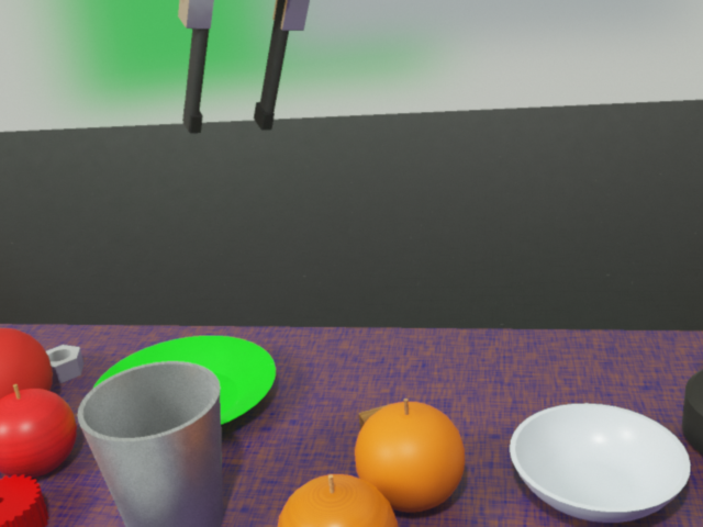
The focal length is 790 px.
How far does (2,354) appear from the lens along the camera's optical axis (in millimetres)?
569

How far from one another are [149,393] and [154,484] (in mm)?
72

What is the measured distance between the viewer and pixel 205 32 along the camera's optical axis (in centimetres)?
62.7

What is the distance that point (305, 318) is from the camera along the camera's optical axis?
2500 mm

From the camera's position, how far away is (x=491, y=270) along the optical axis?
2713 mm

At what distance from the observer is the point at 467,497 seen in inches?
19.26

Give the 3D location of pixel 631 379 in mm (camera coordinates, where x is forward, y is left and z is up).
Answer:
(593, -208, -86)

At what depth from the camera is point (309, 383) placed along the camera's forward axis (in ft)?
2.04

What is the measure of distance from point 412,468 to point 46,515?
0.782ft

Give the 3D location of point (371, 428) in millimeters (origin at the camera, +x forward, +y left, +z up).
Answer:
(469, -12, -98)

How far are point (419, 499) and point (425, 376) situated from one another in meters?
0.17

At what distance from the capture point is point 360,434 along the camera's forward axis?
0.48 m

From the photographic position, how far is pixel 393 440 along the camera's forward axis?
0.46 metres

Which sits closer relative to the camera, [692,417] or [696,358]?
[692,417]

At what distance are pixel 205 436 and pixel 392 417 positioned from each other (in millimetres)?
110
